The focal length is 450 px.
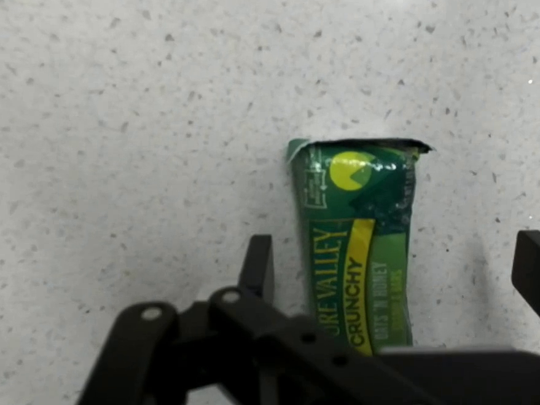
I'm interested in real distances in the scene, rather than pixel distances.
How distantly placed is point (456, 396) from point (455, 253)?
0.372 ft

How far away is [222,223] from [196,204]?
1.3 cm

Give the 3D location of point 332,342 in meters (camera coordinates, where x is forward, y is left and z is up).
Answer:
(0.088, -0.012, -0.028)

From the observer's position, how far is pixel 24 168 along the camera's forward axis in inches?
7.11

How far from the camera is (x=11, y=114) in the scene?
0.175m

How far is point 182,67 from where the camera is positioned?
169 mm

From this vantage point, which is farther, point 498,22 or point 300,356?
point 498,22

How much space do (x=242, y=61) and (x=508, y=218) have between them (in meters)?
0.125

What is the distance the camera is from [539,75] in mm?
164

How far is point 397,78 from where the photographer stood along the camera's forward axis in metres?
0.166

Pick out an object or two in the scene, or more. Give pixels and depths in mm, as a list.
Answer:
- candy bar (356, 247): 158 mm

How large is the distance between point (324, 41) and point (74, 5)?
8.9 cm

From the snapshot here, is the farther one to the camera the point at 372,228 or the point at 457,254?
the point at 457,254

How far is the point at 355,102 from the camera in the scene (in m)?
0.169

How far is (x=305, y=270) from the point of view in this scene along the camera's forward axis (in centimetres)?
17.5

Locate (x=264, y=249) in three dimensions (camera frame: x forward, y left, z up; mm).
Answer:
(147, 2, -15)

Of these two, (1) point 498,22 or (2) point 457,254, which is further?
(2) point 457,254

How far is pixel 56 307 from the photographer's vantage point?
19.5 centimetres
